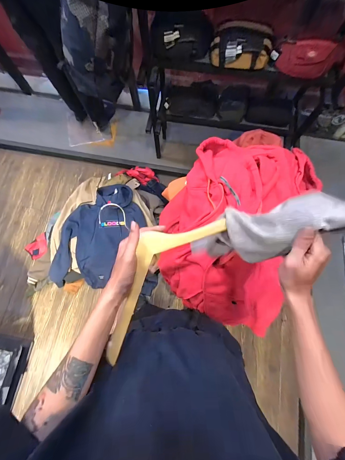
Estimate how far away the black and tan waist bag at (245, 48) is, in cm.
86.3
